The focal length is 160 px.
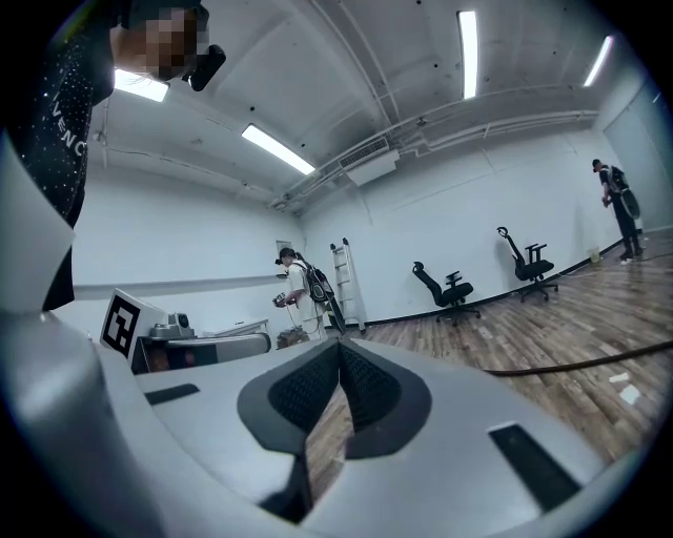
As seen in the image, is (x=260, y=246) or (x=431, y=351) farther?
(x=260, y=246)

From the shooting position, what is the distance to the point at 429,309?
106.92 inches

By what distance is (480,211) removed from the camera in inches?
87.23

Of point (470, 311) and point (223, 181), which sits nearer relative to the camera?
point (470, 311)

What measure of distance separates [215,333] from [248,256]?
1576 millimetres

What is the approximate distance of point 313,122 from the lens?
6.658 ft

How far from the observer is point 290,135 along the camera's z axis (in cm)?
215.8

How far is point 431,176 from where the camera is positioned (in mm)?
2619

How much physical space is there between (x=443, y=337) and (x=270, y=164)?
3980 millimetres

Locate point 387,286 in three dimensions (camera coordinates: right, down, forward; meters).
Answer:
(0.992, 0.419, 3.126)

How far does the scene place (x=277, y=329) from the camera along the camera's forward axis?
9.596 feet

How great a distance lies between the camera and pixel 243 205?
2873 mm

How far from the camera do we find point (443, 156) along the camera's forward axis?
246.3 centimetres

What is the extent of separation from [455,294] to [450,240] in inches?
40.54

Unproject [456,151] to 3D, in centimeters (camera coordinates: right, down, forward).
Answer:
(235.2, -226.7, 231.3)

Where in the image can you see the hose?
(572, 367)

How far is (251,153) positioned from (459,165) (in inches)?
150.01
